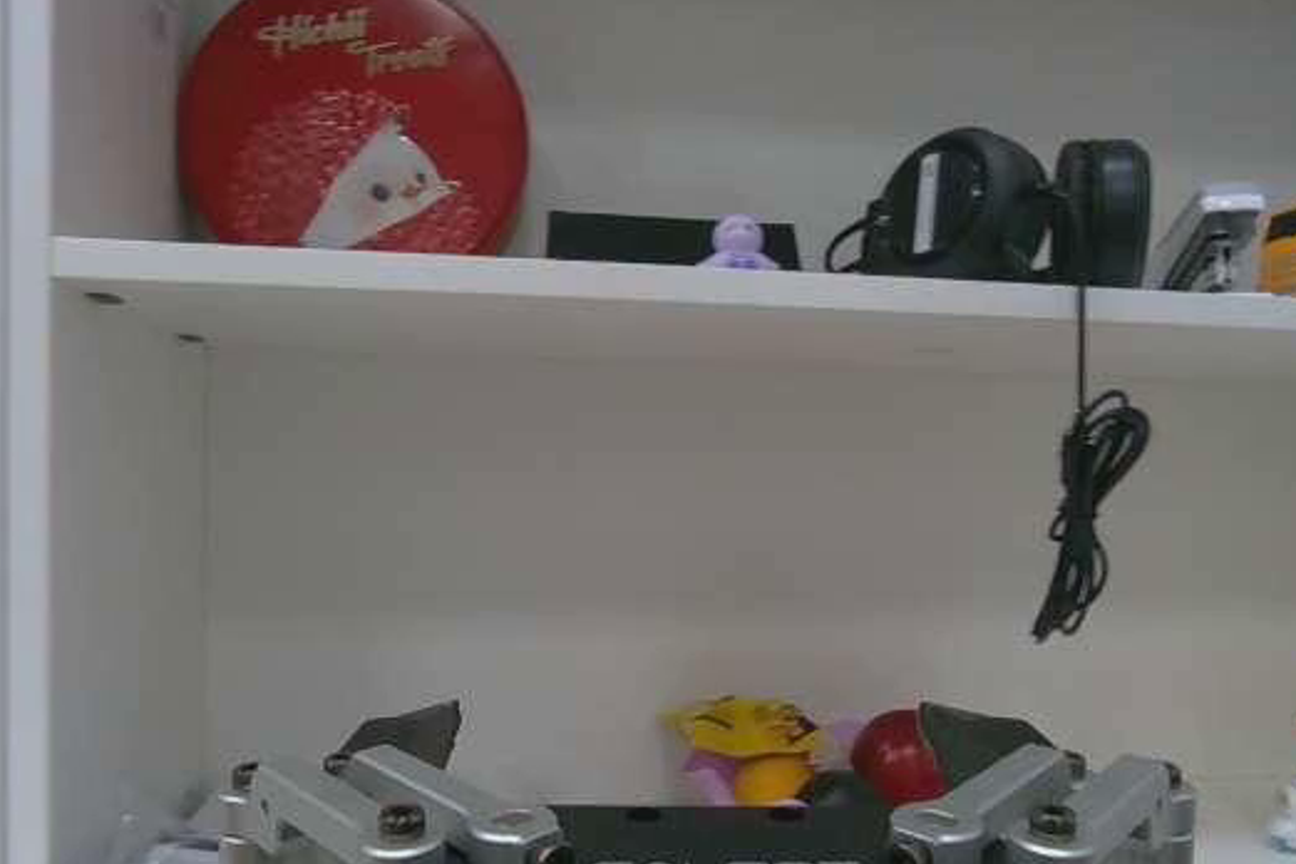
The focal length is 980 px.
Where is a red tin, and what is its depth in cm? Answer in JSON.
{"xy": [351, 112], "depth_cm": 61.3}
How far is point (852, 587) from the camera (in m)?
0.748
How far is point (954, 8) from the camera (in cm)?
74.7
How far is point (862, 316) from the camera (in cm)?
50.9
